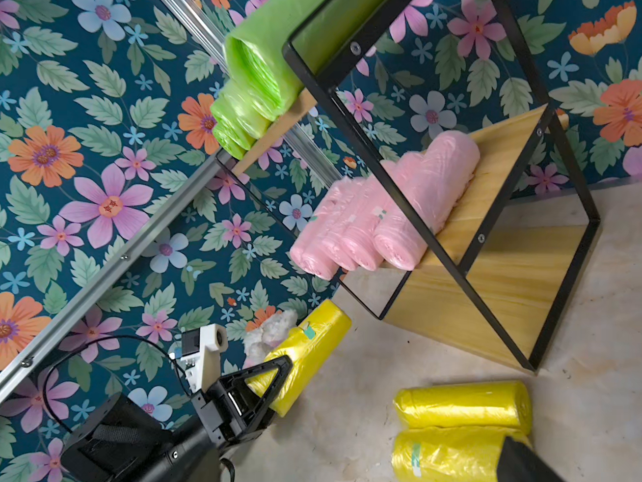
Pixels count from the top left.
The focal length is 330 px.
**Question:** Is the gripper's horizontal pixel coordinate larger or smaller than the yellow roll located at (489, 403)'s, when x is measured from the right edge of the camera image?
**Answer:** Larger.

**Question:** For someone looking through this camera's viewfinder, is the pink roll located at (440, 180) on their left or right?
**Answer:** Right.

